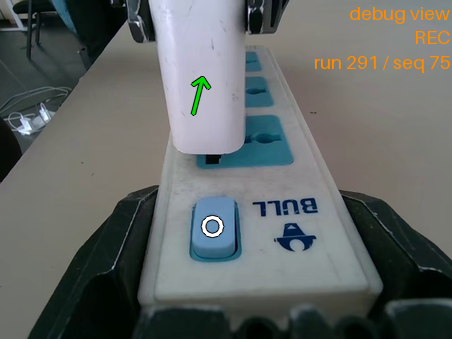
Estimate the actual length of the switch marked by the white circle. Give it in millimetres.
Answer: 17 millimeters
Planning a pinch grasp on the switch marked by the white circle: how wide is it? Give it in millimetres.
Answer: 11 millimeters
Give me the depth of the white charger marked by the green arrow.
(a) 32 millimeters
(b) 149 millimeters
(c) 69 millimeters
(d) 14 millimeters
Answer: (c) 69 millimeters
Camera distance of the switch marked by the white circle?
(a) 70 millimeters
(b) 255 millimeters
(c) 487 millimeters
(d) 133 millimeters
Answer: (a) 70 millimeters
